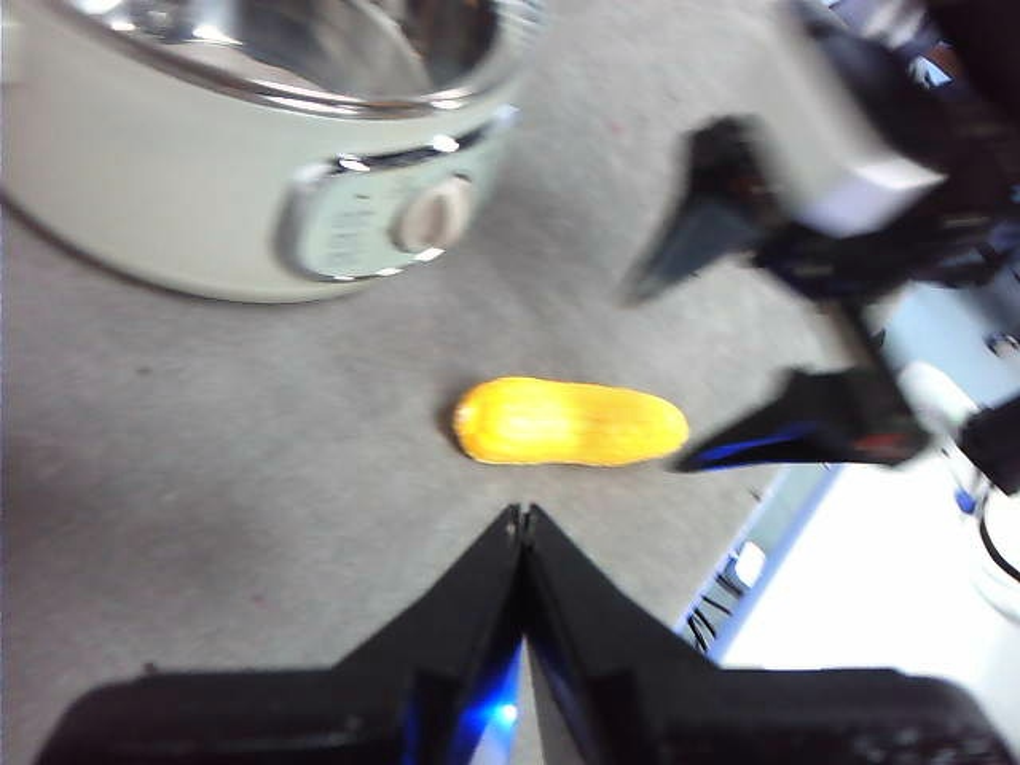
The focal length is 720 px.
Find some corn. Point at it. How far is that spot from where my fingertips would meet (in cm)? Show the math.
Where the fingertips would meet: at (521, 529), depth ~ 13.3 cm
Corn: at (512, 421), depth ~ 35.0 cm
Ahead = object depth - fingertip depth = 35.0 - 13.3 = 21.7 cm
Right of the fingertips ~ -0.5 cm
Down from the fingertips ~ -0.8 cm
Straight-line distance = sqrt(ahead**2 + right**2 + down**2) = sqrt(21.7**2 + (-0.5)**2 + (-0.8)**2) = 21.7 cm
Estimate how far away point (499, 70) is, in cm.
31.0
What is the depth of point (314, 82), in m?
0.427
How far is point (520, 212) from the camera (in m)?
0.466
